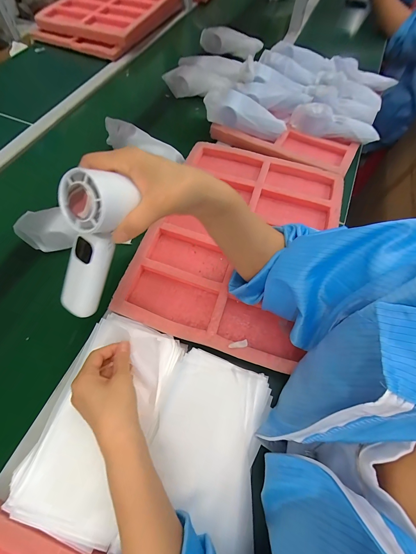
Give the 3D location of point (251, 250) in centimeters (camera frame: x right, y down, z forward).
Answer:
(5.7, -3.5, 33.8)

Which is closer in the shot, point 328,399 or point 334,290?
point 328,399

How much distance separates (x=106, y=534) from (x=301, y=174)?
66.5 centimetres

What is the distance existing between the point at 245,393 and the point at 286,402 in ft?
0.22

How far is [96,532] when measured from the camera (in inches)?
11.26

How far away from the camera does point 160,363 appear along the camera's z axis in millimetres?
351

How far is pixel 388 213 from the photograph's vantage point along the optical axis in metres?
1.10

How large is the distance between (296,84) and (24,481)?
940 mm

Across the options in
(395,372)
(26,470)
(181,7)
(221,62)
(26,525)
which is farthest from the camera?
(181,7)

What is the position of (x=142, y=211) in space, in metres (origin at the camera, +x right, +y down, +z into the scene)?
(-0.059, -0.059, 0.229)

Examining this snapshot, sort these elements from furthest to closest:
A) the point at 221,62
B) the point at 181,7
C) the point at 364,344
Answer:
the point at 181,7
the point at 221,62
the point at 364,344

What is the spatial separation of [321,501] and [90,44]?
1207mm

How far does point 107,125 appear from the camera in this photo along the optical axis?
22.61 inches

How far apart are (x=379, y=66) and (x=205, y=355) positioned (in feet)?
4.54

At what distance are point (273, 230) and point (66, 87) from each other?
1026mm

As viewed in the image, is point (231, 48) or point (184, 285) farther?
point (231, 48)

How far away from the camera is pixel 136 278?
431 mm

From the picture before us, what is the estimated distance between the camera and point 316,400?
0.855 ft

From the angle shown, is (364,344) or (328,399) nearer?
(364,344)

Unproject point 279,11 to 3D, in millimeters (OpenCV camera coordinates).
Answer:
(328, -1224, 1185)

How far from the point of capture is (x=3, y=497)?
1.028ft

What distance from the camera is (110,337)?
1.186 feet

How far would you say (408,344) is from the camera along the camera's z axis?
186 mm
